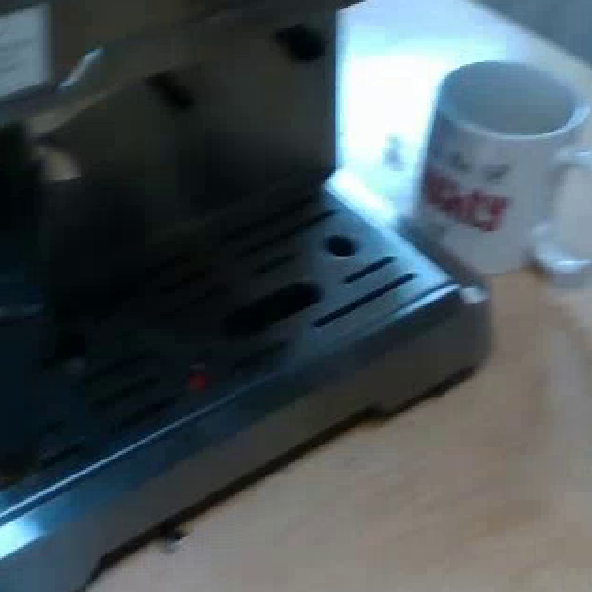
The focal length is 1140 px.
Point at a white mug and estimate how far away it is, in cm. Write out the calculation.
Position in the image: (502, 153)
Edges: (517, 267), (538, 71)
Apparent size = √((538 − 517)² + (267 − 71)²) = 197 px
True size ≈ 11.0 cm
Depth = focal length × true size ÷ apparent size = 1140 × 11.0 ÷ 197 = 63.7 cm
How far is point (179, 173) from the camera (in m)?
0.557
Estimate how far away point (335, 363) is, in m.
0.517
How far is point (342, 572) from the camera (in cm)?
49.7
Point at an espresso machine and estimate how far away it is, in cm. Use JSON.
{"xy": [31, 249], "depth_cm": 34.9}
